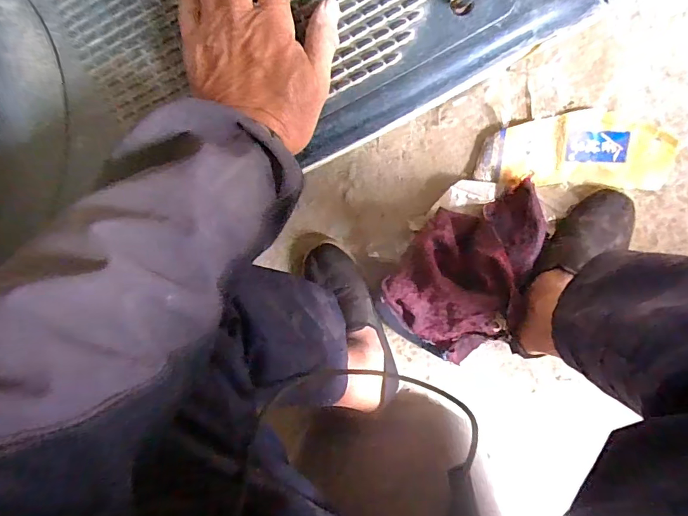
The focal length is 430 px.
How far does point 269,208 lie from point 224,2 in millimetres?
133

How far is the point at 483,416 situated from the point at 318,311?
341 millimetres

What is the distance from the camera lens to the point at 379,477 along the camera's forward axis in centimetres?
50.6

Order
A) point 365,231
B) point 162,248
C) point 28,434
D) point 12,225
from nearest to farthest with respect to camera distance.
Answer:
1. point 28,434
2. point 162,248
3. point 12,225
4. point 365,231

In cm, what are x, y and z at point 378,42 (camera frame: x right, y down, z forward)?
(2.4, -14.8, 29.6)

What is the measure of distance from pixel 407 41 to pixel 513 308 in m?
0.41

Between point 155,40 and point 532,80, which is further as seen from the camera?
point 532,80

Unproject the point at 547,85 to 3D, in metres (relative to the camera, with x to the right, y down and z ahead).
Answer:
(0.271, -0.229, 0.574)

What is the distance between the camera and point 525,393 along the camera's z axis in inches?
25.79

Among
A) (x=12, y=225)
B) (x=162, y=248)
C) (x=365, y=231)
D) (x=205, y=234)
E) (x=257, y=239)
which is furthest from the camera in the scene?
(x=365, y=231)

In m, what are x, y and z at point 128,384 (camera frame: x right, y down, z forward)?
(-0.086, 0.050, 0.172)

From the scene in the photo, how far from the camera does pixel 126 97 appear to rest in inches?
12.54

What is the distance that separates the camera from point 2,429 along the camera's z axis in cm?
14.0

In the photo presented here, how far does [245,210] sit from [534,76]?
0.50 meters

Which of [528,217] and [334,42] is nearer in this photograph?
[334,42]

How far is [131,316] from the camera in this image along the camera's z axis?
18.0 centimetres

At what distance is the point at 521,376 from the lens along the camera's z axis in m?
0.65

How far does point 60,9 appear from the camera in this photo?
316 mm

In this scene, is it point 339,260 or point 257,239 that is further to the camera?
point 339,260

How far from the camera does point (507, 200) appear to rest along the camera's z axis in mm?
577

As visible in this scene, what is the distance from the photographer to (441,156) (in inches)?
23.91

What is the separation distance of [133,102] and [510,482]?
676mm

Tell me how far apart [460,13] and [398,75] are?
5.7 centimetres
